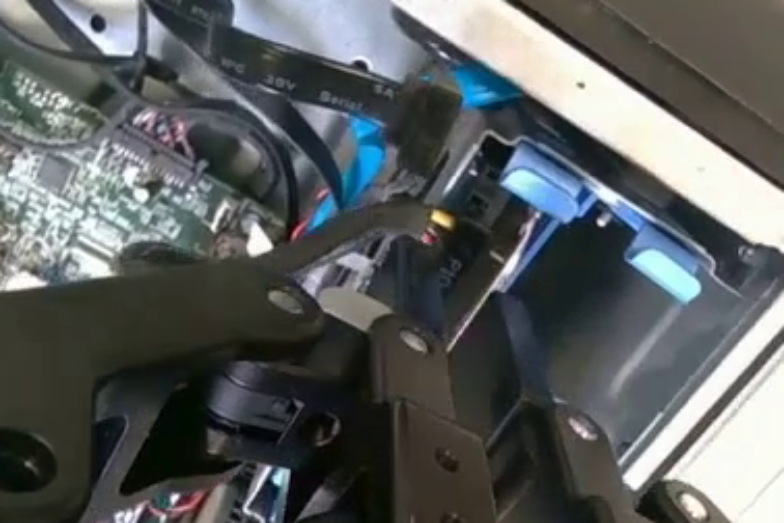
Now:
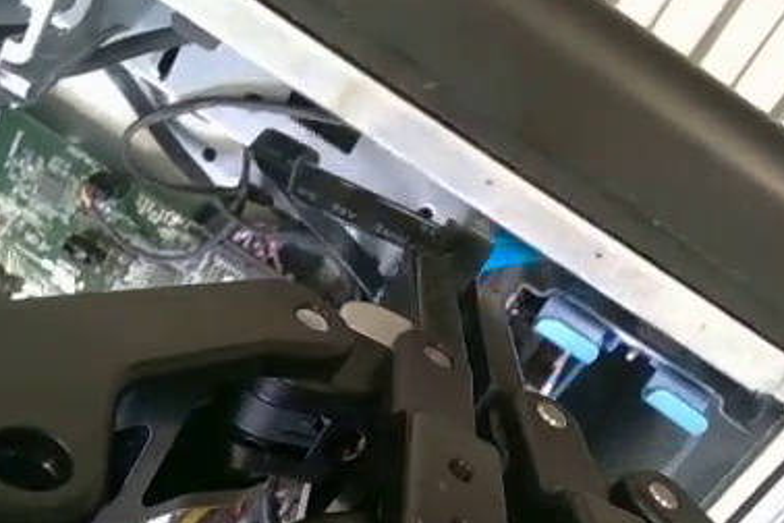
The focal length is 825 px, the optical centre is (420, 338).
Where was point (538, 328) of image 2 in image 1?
[505, 184]
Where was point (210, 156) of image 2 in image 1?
[99, 26]
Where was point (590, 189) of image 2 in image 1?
[572, 1]
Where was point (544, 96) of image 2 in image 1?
out of view
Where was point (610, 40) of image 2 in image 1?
out of view
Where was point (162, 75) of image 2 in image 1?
out of view
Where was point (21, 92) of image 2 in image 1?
out of view
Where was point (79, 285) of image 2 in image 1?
out of view
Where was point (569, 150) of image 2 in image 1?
out of view
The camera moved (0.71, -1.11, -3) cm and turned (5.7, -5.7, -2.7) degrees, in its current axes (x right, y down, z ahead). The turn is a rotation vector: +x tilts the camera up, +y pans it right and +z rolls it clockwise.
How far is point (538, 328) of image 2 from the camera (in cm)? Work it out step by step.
In image 1: (505, 184)
Lens distortion: small
Corrected for the turn = (505, 184) rotated by (-5.7, 5.7, 2.7) degrees = (593, 272)
Parallax in y = 272 - 328 = -56 px
Pixels from centre = 272 - 338 = -66 px
Depth = (focal length * move down - pixels from centre * move ahead) / parallax = (825 * (-1.11) - (-66) * (-3)) / (-56) = (-915.75 - 198) / (-56) = -1113.75 / (-56) = 19.9 cm
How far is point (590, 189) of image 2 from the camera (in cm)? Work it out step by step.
In image 1: (572, 1)
Lens distortion: small
Corrected for the turn = (572, 1) rotated by (-5.7, 5.7, 2.7) degrees = (666, 96)
Parallax in y = 96 - 189 = -93 px
Pixels from centre = 96 - 338 = -242 px
Depth = (focal length * move down - pixels from centre * move ahead) / parallax = (825 * (-1.11) - (-242) * (-3)) / (-93) = (-915.75 - 726) / (-93) = -1641.75 / (-93) = 17.7 cm
